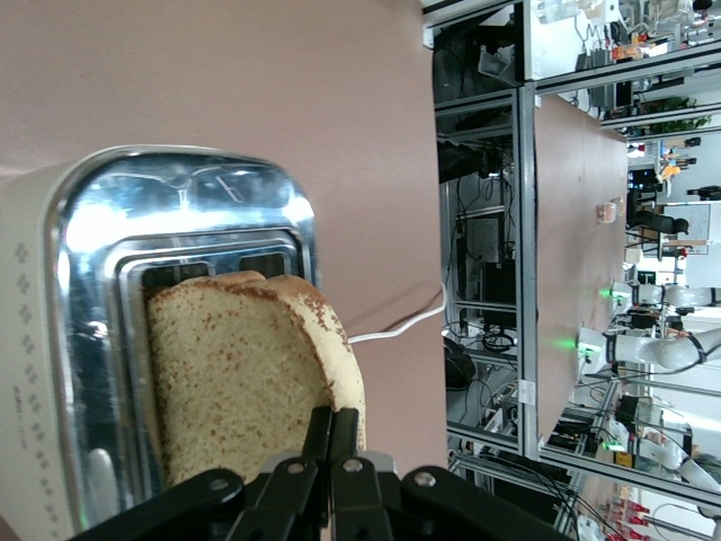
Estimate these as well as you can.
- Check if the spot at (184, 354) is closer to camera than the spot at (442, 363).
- yep
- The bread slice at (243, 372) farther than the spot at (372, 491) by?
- 7.1 cm
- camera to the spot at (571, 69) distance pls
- 156.3 cm
